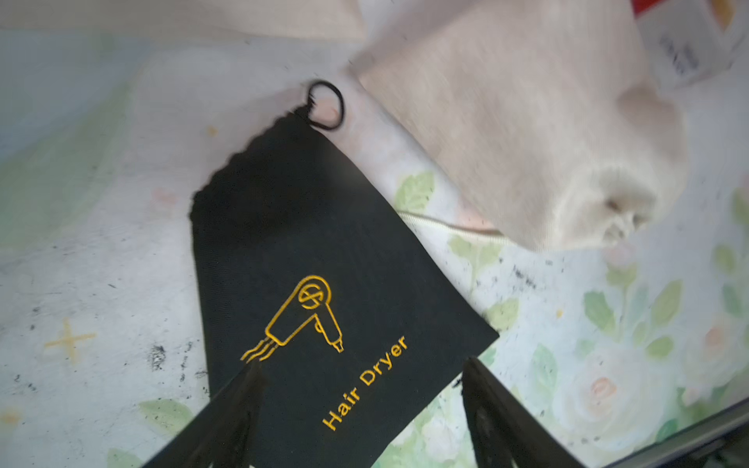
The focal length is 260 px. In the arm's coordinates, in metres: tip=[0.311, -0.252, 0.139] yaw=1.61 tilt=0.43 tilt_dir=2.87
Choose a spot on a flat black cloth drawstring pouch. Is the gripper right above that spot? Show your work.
Flat black cloth drawstring pouch: at (308, 251)
Spot straight below the gripper: (346, 284)
Gap right in the picture ≈ -0.030 m
Gap up in the picture ≈ 0.026 m
Picture right, in the arm's axes = (cos(yaw), sin(yaw)) = (cos(1.61), sin(1.61)) = (-0.039, 0.999)
Picture up, in the arm's axes = (-sin(yaw), cos(yaw)) = (-0.999, -0.039)
Move = gap right × picture right + gap up × picture up = -0.030 × (-0.039, 0.999) + 0.026 × (-0.999, -0.039) = (-0.025, -0.031) m
Goal = tip + move = (0.311, -0.252) + (-0.025, -0.031) = (0.286, -0.283) m
Distance to move = √((-0.025)² + (-0.031)²) = 0.040 m
Lined up (within 0.02 m)? 0.040 ≥ 0.02, so no
